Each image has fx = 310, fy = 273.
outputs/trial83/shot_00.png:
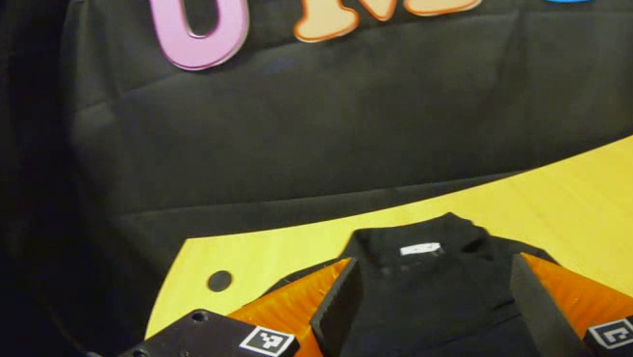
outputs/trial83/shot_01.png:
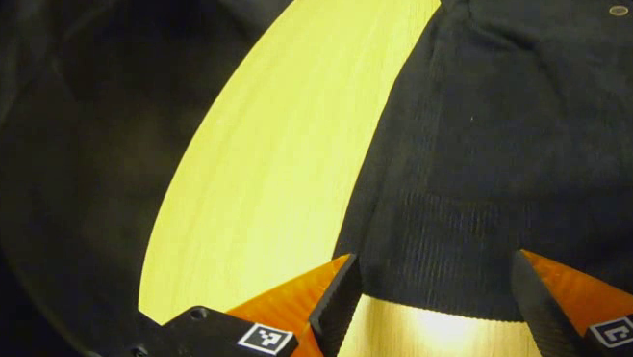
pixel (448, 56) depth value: 21.2 cm
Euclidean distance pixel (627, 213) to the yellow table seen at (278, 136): 25.6 cm
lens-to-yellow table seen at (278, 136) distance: 25.8 cm
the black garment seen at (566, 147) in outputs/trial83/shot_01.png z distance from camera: 13.0 cm
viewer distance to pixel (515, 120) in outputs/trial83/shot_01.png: 15.7 cm
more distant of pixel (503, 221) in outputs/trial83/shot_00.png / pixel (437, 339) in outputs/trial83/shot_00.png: pixel (503, 221) in outputs/trial83/shot_00.png
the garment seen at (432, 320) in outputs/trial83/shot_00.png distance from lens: 29.6 cm
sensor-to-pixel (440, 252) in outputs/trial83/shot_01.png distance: 14.8 cm
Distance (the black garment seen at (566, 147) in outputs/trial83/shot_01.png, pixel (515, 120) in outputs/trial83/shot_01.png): 4.0 cm
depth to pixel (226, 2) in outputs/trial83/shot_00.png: 49.3 cm
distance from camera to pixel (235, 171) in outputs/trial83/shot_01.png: 26.0 cm
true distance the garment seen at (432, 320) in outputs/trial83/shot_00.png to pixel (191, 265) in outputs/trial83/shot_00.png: 43.4 cm
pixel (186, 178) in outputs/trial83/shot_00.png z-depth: 71.6 cm
